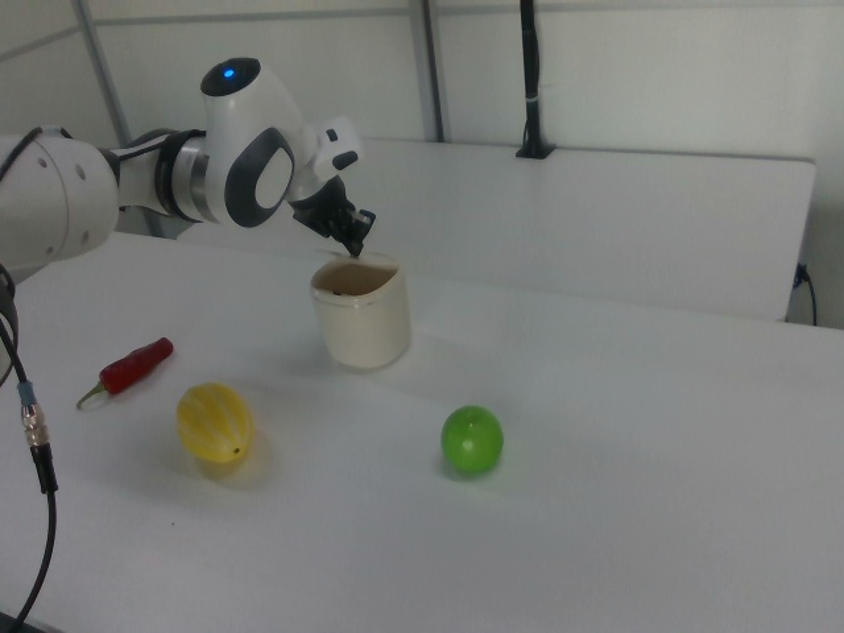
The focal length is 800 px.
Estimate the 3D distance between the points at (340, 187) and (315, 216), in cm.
5.0
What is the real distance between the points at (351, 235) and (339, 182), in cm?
10.0
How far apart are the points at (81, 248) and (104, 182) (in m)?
0.060
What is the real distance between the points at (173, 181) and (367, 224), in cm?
27.4
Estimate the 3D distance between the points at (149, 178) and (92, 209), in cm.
22.4
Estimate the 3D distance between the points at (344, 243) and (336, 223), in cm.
6.7
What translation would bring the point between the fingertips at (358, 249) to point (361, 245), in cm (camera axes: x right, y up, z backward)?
0.7, 0.4, 1.5
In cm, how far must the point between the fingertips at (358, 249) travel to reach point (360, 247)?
2.2
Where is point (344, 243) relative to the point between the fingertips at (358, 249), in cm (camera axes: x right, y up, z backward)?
-1.6, 0.7, 3.1
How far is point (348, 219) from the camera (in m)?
1.062
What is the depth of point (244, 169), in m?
0.855
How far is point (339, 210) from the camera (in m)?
1.045
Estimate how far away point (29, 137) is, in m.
0.663
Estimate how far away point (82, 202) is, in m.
0.665
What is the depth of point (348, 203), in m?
1.057
